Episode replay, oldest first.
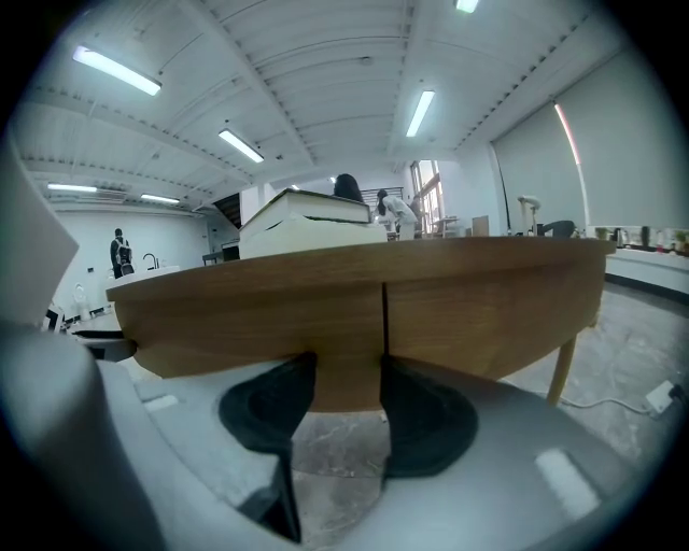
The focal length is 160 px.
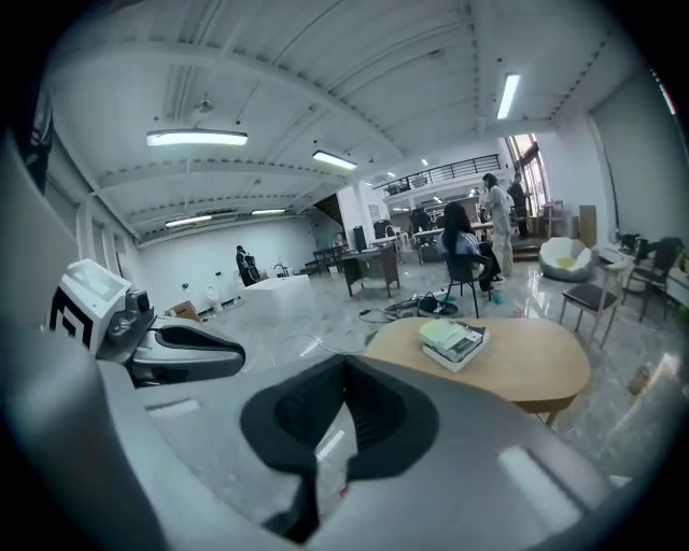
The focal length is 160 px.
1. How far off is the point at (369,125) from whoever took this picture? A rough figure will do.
about 2.1 m
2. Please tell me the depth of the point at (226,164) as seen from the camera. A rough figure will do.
about 2.1 m
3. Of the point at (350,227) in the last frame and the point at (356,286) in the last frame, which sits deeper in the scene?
the point at (350,227) in the last frame
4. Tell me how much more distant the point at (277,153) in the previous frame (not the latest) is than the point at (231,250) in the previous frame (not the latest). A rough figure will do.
about 1.1 m
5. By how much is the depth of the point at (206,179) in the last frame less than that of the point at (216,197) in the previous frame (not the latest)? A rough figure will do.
1.6 m
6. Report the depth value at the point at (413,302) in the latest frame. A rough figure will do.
about 1.9 m
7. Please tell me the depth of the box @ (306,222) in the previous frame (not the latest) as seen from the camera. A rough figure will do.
about 0.2 m
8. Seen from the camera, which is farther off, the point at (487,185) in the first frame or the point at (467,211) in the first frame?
the point at (467,211) in the first frame
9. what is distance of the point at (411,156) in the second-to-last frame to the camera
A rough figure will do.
about 3.4 m
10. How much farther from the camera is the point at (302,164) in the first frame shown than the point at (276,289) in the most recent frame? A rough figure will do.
1.3 m
